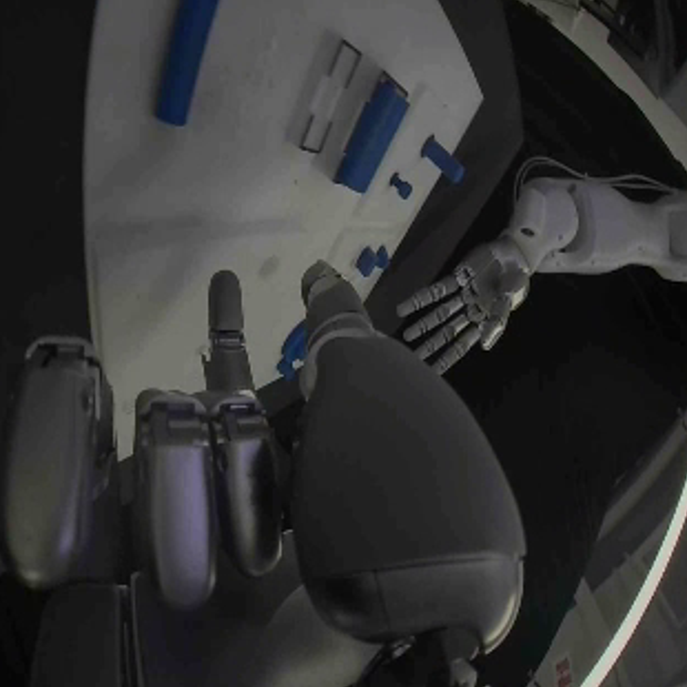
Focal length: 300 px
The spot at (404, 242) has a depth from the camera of 436 mm.
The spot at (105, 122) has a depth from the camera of 80 mm.
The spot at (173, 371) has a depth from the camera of 196 mm.
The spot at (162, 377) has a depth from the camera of 191 mm.
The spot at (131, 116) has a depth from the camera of 88 mm.
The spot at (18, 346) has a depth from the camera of 94 mm.
